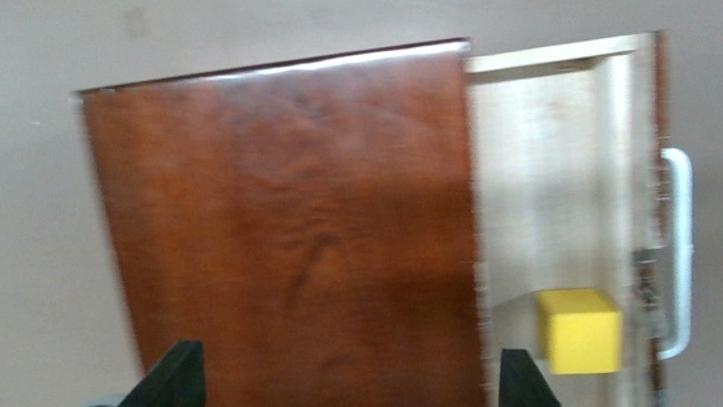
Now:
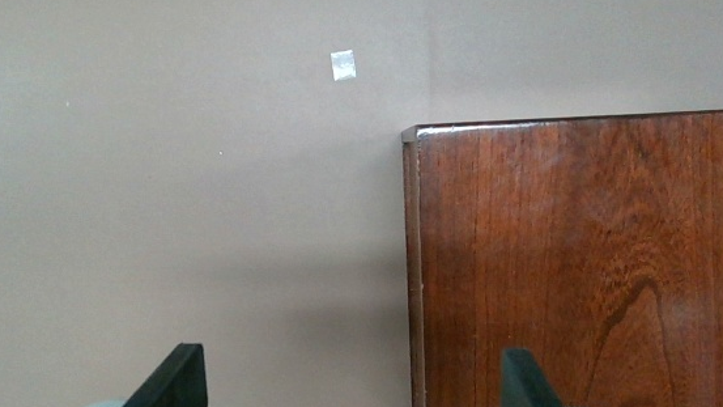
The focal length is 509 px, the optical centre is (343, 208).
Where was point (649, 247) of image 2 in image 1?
[323, 203]
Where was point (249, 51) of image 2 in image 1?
[46, 16]
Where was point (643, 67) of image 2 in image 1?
out of view
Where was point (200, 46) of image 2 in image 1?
[0, 15]
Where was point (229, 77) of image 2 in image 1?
[32, 45]
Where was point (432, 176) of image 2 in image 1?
[98, 142]
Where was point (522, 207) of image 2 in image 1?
[190, 168]
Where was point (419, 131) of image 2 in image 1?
[80, 97]
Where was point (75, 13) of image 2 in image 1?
out of view
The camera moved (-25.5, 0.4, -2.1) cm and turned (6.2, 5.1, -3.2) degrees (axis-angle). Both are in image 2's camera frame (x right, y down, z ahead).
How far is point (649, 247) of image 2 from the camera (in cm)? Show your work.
Same point in image 1: (323, 203)
Lens distortion: small
Without the rotation = (323, 203) rotated by (-6.2, -5.1, 3.2) degrees = (276, 256)
Parallax in x = 276 - 649 = -373 px
Pixels from centre = 276 - 343 = -67 px
Depth = (focal length × move right - pixels from centre × move ahead) / parallax = (509 × (-25.5) - (-67) × (-2.1)) / (-373) = (-12979.5 - 140.7) / (-373) = -13120.2 / (-373) = 35.2 cm
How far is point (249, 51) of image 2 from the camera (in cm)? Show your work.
Same point in image 1: (46, 16)
Lens distortion: small
Without the rotation = (46, 16) rotated by (-6.2, -5.1, 3.2) degrees = (5, 50)
Parallax in x = 5 - 249 = -244 px
Pixels from centre = 5 - 343 = -338 px
Depth = (focal length × move right - pixels from centre × move ahead) / parallax = (509 × (-25.5) - (-338) × (-2.1)) / (-244) = (-12979.5 - 709.8) / (-244) = -13689.3 / (-244) = 56.1 cm
